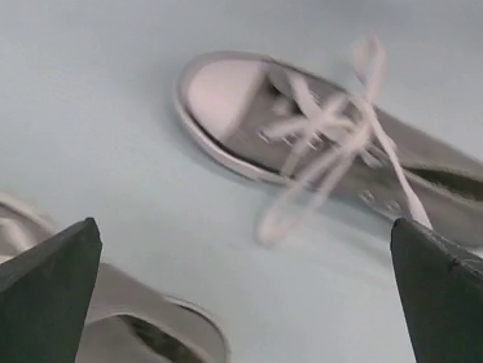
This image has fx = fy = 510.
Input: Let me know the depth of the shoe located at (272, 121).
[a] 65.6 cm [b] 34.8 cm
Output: b
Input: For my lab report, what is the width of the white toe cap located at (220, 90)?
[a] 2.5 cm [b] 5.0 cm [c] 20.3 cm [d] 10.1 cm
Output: b
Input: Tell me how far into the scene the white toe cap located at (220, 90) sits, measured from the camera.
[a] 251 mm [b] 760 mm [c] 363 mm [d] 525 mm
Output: c
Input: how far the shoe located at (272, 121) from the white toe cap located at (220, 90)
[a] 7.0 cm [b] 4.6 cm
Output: b
